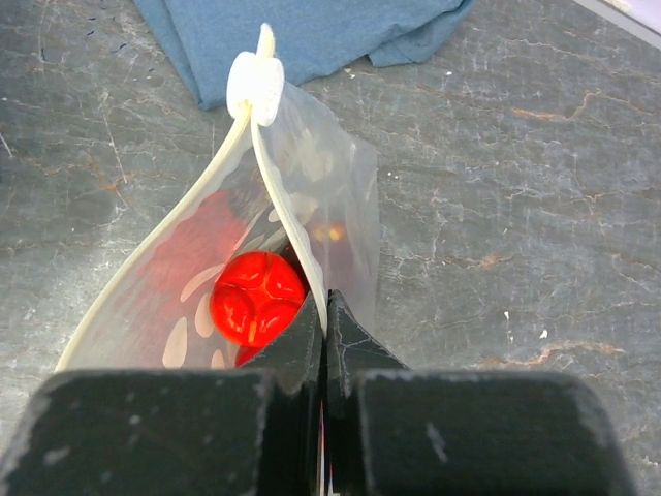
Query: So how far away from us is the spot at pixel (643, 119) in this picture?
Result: Somewhere near 46.8cm.
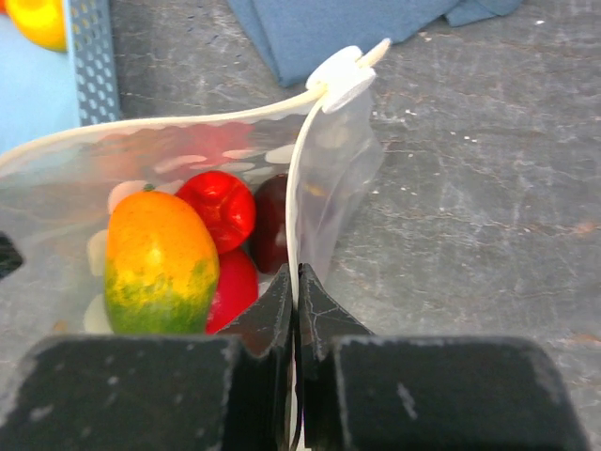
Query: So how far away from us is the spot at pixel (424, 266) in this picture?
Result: Somewhere near 34.0cm.
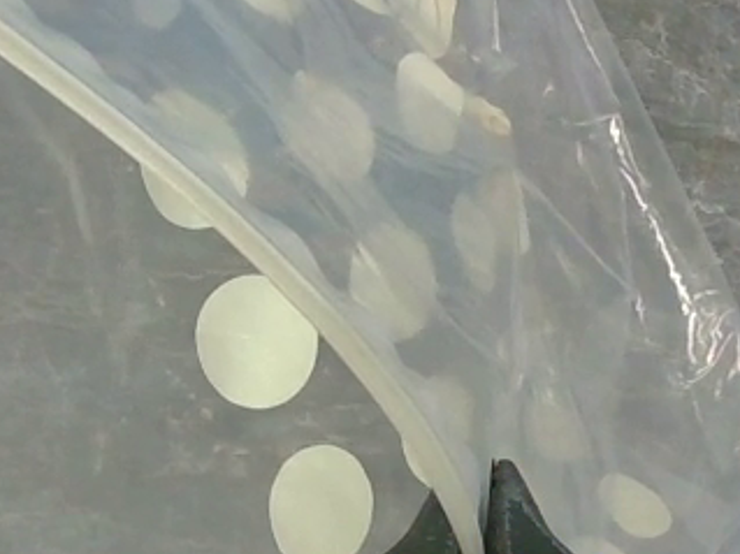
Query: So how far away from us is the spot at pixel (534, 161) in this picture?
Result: Somewhere near 33.6cm.
